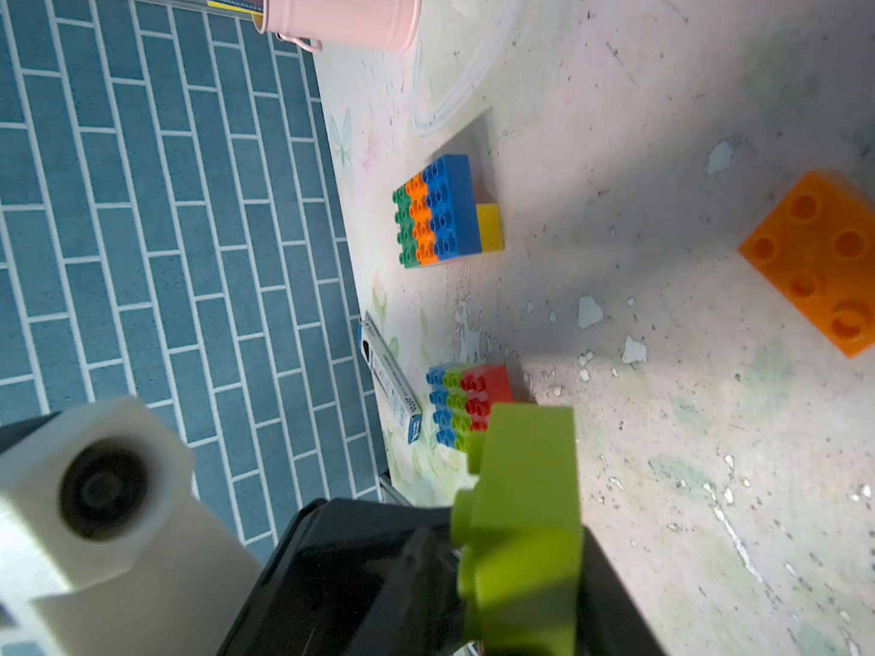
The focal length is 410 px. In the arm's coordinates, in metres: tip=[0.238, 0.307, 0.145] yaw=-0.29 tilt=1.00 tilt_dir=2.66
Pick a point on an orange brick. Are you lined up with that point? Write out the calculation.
Orange brick: at (861, 275)
Going straight down, the gripper lands at: (769, 391)
Error right in the image ≈ 0.023 m
Error up in the image ≈ 0.052 m
Image right, in the arm's axes = (cos(yaw), sin(yaw)) = (cos(-0.29), sin(-0.29)) = (0.958, -0.286)
Image up, in the arm's axes = (-sin(yaw), cos(yaw)) = (0.286, 0.958)
Move = error right * image right + error up * image up = 0.023 * (0.958, -0.286) + 0.052 * (0.286, 0.958) = (0.037, 0.043) m
New position = tip + move = (0.238, 0.307) + (0.037, 0.043) = (0.275, 0.350) m
Length of the move = sqrt(0.037^2 + 0.043^2) = 0.057 m
Lined up (within 0.02 m)? 0.057 >= 0.02, so no
